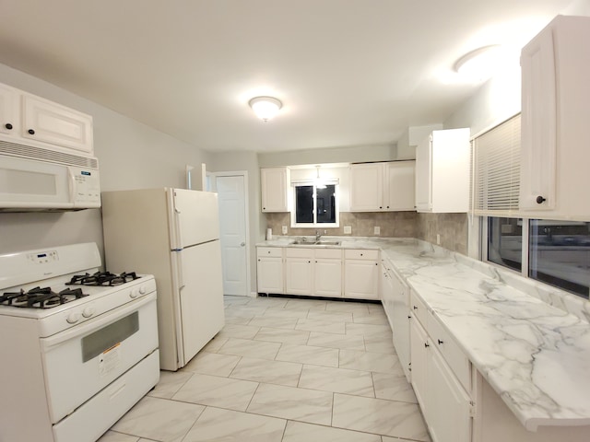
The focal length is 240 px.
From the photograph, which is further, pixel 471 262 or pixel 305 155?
pixel 305 155

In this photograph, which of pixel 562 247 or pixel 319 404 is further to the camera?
pixel 319 404

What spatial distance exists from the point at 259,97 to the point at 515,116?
186 centimetres

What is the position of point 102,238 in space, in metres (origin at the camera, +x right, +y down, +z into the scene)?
(-1.81, 0.17, 2.30)

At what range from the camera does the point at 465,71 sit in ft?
5.64

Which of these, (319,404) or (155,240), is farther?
(155,240)

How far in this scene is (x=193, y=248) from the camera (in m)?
2.41

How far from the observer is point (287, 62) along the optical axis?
1.66 m

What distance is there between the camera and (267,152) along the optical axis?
4230 mm

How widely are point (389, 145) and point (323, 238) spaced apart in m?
1.84

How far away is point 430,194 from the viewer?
7.37 feet

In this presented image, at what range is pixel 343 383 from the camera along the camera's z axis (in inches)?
80.6

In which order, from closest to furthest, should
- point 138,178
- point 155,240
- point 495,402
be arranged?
point 495,402 → point 155,240 → point 138,178

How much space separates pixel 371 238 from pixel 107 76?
375 centimetres

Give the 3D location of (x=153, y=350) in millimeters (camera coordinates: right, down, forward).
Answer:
(-1183, 1083, 2047)

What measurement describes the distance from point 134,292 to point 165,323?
548 mm

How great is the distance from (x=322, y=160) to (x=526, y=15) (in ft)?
9.52

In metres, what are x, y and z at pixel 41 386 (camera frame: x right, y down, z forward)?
(-1.36, 0.89, 1.32)

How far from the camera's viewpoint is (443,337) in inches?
49.1

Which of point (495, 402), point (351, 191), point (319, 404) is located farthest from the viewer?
point (351, 191)

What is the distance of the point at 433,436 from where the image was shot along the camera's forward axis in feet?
4.60

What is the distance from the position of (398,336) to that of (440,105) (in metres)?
2.25

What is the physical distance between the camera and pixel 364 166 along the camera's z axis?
379cm
